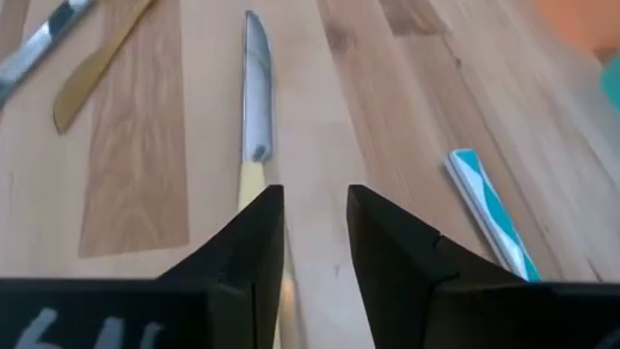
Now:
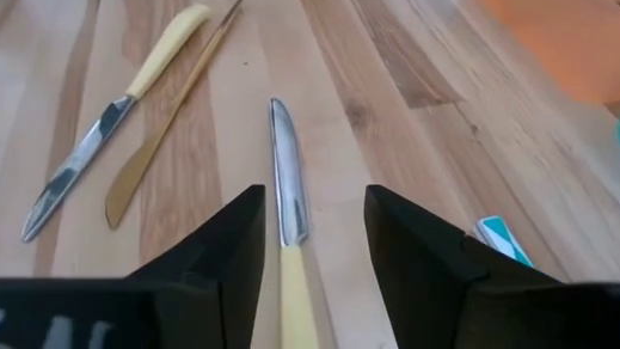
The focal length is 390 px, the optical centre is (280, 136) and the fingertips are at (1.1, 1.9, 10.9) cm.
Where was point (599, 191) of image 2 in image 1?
[573, 136]
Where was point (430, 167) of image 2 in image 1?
[408, 97]
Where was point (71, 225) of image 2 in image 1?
[11, 126]
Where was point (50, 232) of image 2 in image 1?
out of view
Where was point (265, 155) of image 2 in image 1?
[235, 69]
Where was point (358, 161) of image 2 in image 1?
[334, 84]
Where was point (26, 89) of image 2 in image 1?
out of view
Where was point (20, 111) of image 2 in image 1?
out of view
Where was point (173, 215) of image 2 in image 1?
[129, 123]
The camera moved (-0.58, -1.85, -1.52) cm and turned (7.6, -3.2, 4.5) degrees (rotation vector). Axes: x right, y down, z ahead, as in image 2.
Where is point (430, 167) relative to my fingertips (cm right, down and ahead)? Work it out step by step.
Match in image 1: (408, 97)
Lens distortion: small
Without the rotation = (408, 97) rotated by (-7.6, 3.2, -4.5) degrees = (430, 138)
Disparity in y = 138 - 167 = -29 px
Pixels from centre = 138 - 136 = 2 px
Depth = (focal length * move down - pixels from centre * move ahead) / disparity = (390 * (-1.85) - 2 * (-1.52)) / (-29) = (-721.5 - (-3.04)) / (-29) = -718.46 / (-29) = 24.8 cm
Right of the camera = (x - centre x) * depth / focal length = (430 - 280) * 24.8 / 390 = 9.5 cm
Down from the camera = (y - centre y) * depth / focal length = (167 - 136) * 24.8 / 390 = 2.0 cm
Offset = (right, down, depth) - fingertips = (9.5, 2.0, 24.8) - (1.1, 1.9, 10.9) = (8.4, 0.1, 13.9) cm
Between the fingers? no
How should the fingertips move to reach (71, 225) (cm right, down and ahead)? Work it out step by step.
Match in image 1: (11, 126)
Lens distortion: small
Without the rotation = (11, 126) rotated by (-7.6, 3.2, -4.5) degrees = (42, 197)
Disparity in x = 42 - 71 = -29 px
Pixels from centre = 42 - 280 = -238 px
Depth = (focal length * move right - pixels from centre * move ahead) / disparity = (390 * (-0.58) - (-238) * (-1.52)) / (-29) = (-226.2 - 361.76) / (-29) = -587.96 / (-29) = 20.3 cm
Right of the camera = (x - centre x) * depth / focal length = (71 - 280) * 20.3 / 390 = -10.9 cm
Down from the camera = (y - centre y) * depth / focal length = (225 - 136) * 20.3 / 390 = 4.6 cm
Offset = (right, down, depth) - fingertips = (-10.9, 4.6, 20.3) - (1.1, 1.9, 10.9) = (-12.0, 2.7, 9.4) cm
Between the fingers? no
